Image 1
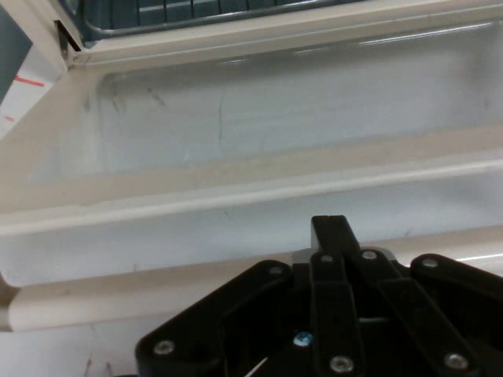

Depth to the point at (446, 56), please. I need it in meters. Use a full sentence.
The point at (446, 56) lies at roughly 0.425 m from the camera.

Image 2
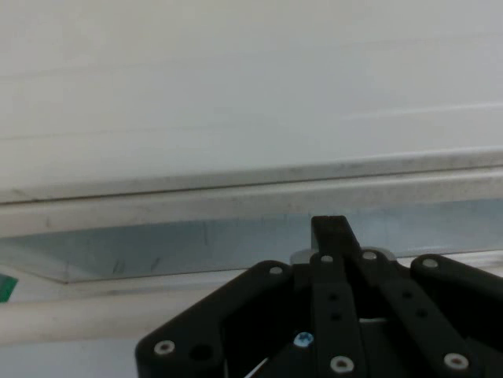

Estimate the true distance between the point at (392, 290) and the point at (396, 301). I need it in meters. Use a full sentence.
The 3D distance between the point at (392, 290) and the point at (396, 301) comes to 0.006 m.

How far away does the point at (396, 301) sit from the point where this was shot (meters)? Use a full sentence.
The camera depth at the point at (396, 301) is 0.117 m.

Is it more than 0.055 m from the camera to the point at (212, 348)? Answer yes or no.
Yes

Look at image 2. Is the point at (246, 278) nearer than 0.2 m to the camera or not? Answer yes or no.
Yes

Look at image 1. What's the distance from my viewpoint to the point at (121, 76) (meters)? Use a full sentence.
Looking through the camera, the point at (121, 76) is about 0.442 m away.

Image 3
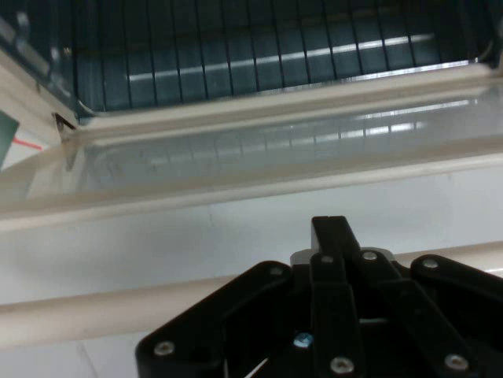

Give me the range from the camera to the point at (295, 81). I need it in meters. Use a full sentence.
The point at (295, 81) lies at roughly 0.448 m from the camera.

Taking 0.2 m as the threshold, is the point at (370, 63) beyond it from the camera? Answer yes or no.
Yes

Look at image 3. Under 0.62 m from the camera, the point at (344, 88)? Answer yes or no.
Yes

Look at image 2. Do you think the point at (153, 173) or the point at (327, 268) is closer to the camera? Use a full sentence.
Depth-wise, of the point at (153, 173) and the point at (327, 268), the nearer is the point at (327, 268).

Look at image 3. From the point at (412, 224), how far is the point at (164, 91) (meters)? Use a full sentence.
The distance from the point at (412, 224) to the point at (164, 91) is 0.262 m.

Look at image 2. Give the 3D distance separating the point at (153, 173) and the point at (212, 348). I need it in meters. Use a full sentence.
The distance from the point at (153, 173) to the point at (212, 348) is 0.077 m.

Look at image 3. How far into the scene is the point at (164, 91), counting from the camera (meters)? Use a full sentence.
The range from the camera to the point at (164, 91) is 0.456 m.

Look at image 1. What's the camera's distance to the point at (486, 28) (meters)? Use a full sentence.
The camera is separated from the point at (486, 28) by 0.435 m.

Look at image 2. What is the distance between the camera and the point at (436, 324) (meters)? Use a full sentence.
Looking through the camera, the point at (436, 324) is about 0.106 m away.

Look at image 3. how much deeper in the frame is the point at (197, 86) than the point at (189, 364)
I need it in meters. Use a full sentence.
The difference in camera distance, the point at (197, 86) minus the point at (189, 364), is 0.351 m.

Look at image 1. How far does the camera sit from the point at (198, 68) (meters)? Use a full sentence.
The estimated depth of the point at (198, 68) from the camera is 0.443 m.

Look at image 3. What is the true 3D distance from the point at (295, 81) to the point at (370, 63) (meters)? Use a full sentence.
The point at (370, 63) lies at a distance from the point at (295, 81) of about 0.072 m.

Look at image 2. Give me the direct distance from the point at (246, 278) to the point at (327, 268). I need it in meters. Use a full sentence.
From the point at (246, 278) to the point at (327, 268) it is 0.024 m.

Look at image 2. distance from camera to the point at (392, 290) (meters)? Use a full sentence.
The distance between the lens and the point at (392, 290) is 0.122 m.

